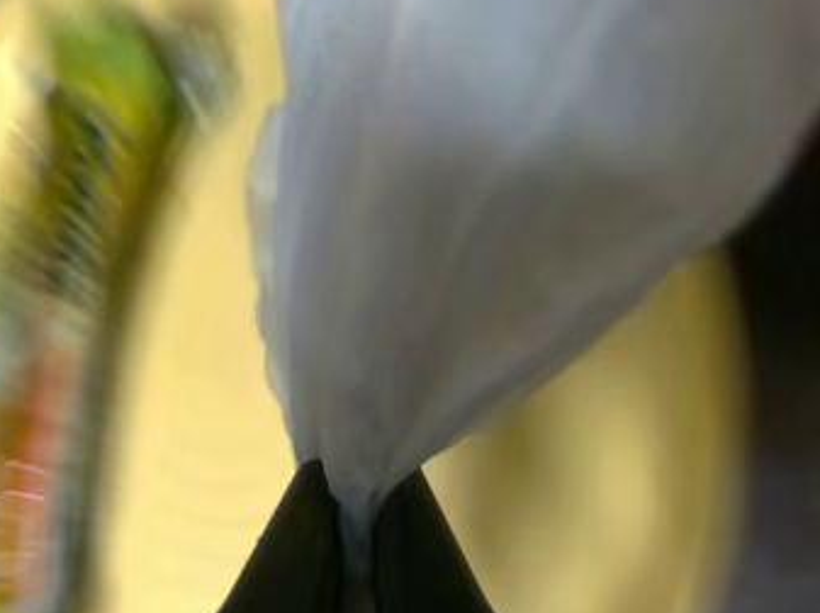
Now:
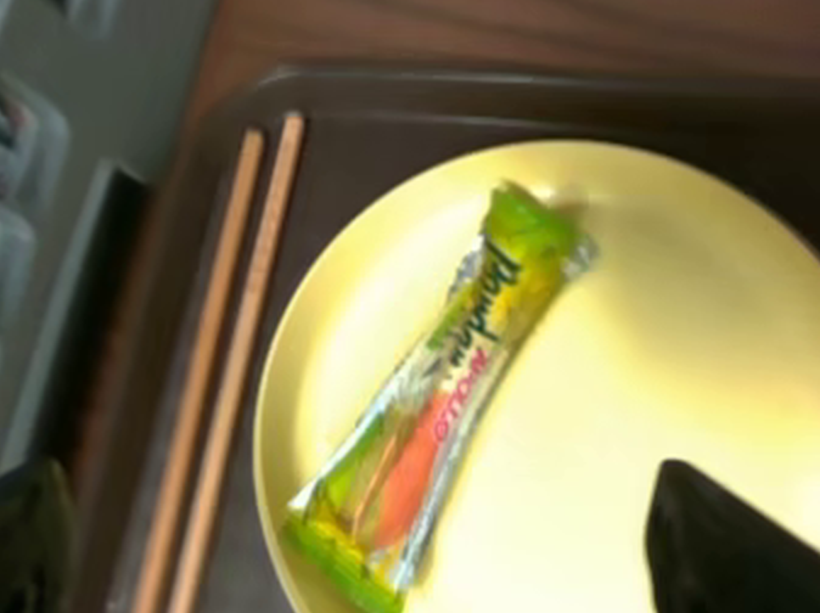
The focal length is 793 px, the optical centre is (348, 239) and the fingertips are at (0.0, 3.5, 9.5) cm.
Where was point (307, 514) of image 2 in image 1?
out of view
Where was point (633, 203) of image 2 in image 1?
out of view
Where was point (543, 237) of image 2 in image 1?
[140, 64]
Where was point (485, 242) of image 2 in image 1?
[52, 97]
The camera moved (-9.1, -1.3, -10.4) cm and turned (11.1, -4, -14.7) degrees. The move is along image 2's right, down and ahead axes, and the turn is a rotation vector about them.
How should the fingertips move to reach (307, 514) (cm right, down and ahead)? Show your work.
In image 1: out of view, so can't triangulate
Estimated depth ≈ 25.0 cm
Right of the camera = (x - centre x) · depth / focal length = (307 - 348) · 25.0 / 793 = -1.3 cm
Down from the camera = (y - centre y) · depth / focal length = (514 - 239) · 25.0 / 793 = 8.7 cm
Offset = (right, down, depth) - fingertips = (-1.3, 8.7, 25.0) - (0.0, 3.5, 9.5) = (-1.3, 5.2, 15.5) cm
Between the fingers? no
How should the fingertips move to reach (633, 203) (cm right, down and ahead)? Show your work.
In image 1: out of view, so can't triangulate
Estimated depth ≈ 25.3 cm
Right of the camera = (x - centre x) · depth / focal length = (633 - 348) · 25.3 / 793 = 9.1 cm
Down from the camera = (y - centre y) · depth / focal length = (203 - 239) · 25.3 / 793 = -1.1 cm
Offset = (right, down, depth) - fingertips = (9.1, -1.1, 25.3) - (0.0, 3.5, 9.5) = (9.1, -4.6, 15.8) cm
Between the fingers? no
